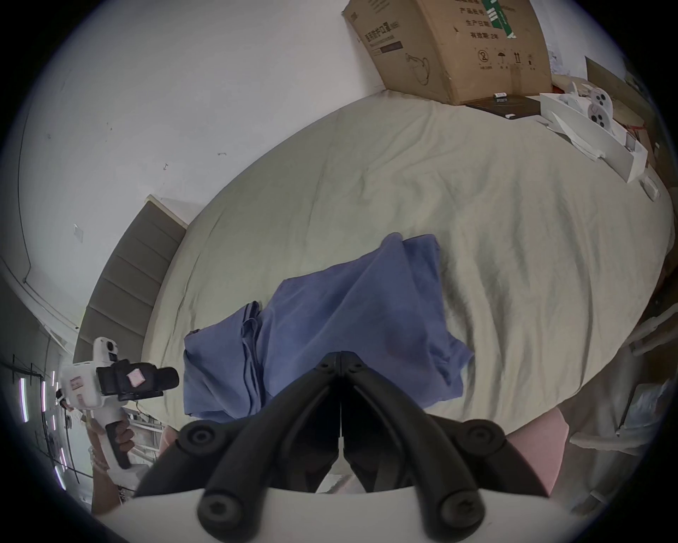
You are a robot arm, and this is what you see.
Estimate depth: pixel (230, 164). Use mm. 932 millimeters
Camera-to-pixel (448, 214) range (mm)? 216 millimeters
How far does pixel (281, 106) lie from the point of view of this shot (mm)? 752 millimeters
